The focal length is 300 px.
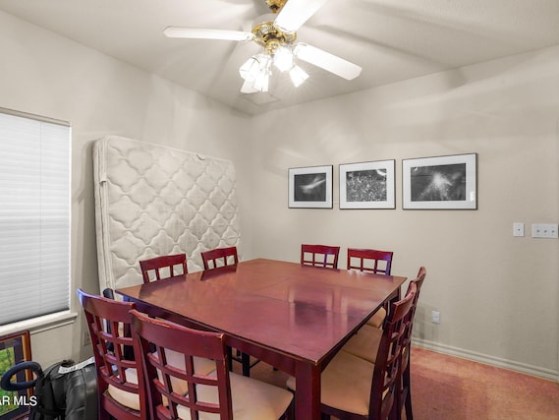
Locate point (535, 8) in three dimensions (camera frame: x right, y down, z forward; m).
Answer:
(1.68, -1.32, 1.91)

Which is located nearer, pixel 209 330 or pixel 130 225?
pixel 209 330

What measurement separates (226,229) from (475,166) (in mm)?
2620

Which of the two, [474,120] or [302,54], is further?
[474,120]

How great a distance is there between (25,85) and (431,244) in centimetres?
359

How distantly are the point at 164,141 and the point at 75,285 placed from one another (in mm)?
1546

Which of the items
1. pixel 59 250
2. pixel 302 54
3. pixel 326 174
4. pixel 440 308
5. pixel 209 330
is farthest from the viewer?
pixel 326 174

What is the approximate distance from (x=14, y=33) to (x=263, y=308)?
2.51 metres

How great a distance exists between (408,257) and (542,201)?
3.85 feet

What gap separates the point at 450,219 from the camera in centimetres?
278

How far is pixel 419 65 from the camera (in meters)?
2.70

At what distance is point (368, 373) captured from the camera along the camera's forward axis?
1.44m

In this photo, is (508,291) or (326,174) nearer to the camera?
(508,291)

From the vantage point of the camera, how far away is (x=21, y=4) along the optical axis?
1.96 metres

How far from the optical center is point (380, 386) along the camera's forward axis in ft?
3.93

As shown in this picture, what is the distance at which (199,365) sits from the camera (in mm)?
1587

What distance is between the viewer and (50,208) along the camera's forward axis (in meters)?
2.25

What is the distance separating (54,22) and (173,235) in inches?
73.1

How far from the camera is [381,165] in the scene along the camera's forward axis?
3.13 metres

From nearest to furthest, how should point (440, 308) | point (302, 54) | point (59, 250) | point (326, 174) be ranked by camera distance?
point (302, 54) < point (59, 250) < point (440, 308) < point (326, 174)

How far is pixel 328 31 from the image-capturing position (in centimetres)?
219

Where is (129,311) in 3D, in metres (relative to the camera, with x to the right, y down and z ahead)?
(-0.57, 0.38, 1.12)

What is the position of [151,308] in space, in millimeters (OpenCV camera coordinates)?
(-677, 521, 1574)
